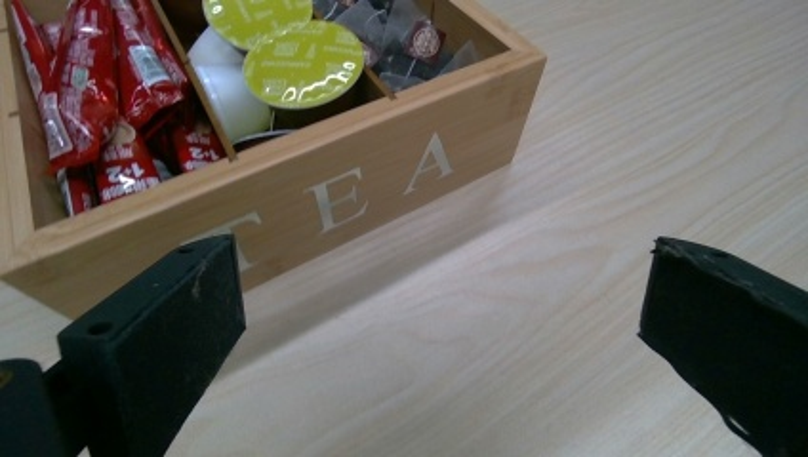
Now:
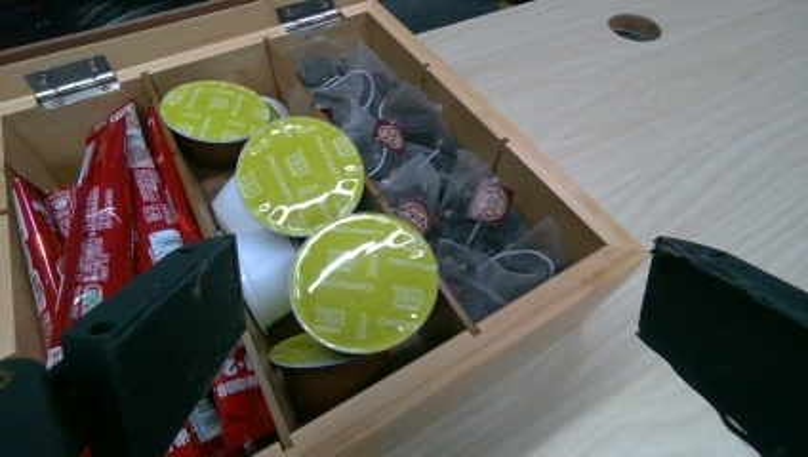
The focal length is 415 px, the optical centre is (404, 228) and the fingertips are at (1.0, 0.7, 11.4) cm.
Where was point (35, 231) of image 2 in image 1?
[32, 36]
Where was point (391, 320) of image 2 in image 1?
[323, 85]
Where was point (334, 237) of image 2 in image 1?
[281, 36]
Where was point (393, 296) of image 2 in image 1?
[326, 69]
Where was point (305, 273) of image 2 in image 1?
[256, 59]
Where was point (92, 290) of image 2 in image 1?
[79, 69]
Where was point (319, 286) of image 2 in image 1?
[266, 66]
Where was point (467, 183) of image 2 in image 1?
[405, 27]
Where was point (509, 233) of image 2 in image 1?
[441, 68]
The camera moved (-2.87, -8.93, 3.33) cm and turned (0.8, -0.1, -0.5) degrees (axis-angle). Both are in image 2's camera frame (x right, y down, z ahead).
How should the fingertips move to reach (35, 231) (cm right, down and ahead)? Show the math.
Match in image 1: (32, 36)
Lens distortion: small
Without the rotation = (32, 36) rotated by (-0.8, 0.1, 0.5) degrees = (37, 40)
Disparity in y = 40 − 231 = -191 px
Pixels from centre = 40 − 228 = -188 px
Depth = (focal length × move down − pixels from centre × move ahead) ÷ disparity = (415 × (-8.93) − (-188) × 3.33) ÷ (-191) = (-3705.95 − (-626.04)) ÷ (-191) = -3079.91 ÷ (-191) = 16.1 cm
Right of the camera ≈ -14.5 cm
Down from the camera ≈ 0.1 cm
From the fingertips = (right, down, depth) − fingertips = (-14.5, 0.1, 16.1) − (1.0, 0.7, 11.4) = (-15.5, -0.6, 4.7) cm
Between the fingers? no
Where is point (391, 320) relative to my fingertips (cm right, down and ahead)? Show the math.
Match in image 1: (323, 85)
Lens distortion: small
Without the rotation = (323, 85) rotated by (-0.8, 0.1, 0.5) degrees = (325, 91)
Disparity in y = 91 − 320 = -229 px
Pixels from centre = 91 − 228 = -137 px
Depth = (focal length × move down − pixels from centre × move ahead) ÷ disparity = (415 × (-8.93) − (-137) × 3.33) ÷ (-229) = (-3705.95 − (-456.21)) ÷ (-229) = -3249.74 ÷ (-229) = 14.2 cm
Right of the camera = (x − centre x) × depth ÷ focal length = (391 − 404) × 14.2 ÷ 415 = -0.4 cm
Down from the camera = (y − centre y) × depth ÷ focal length = (320 − 228) × 14.2 ÷ 415 = 3.1 cm
From the fingertips = (right, down, depth) − fingertips = (-0.4, 3.1, 14.2) − (1.0, 0.7, 11.4) = (-1.4, 2.4, 2.8) cm
Between the fingers? no
